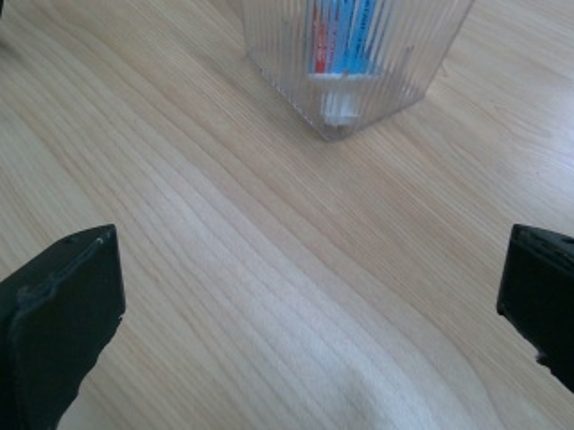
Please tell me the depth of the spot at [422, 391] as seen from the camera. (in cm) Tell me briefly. Roughly 16.0 cm from the viewpoint.
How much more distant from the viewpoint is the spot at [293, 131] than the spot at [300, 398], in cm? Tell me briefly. 7.6 cm farther.
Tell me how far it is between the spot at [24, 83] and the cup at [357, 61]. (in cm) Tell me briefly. About 21.3 cm.
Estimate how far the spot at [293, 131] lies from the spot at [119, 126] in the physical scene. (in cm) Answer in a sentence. I'd say 10.4 cm.
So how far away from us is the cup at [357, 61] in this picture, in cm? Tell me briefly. Depth: 18.5 cm.
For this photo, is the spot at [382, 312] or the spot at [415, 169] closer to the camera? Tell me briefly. Should be the spot at [382, 312].
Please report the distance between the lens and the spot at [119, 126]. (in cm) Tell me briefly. Roughly 22.9 cm from the viewpoint.
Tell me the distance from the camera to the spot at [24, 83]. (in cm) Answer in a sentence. That's 24.6 cm.
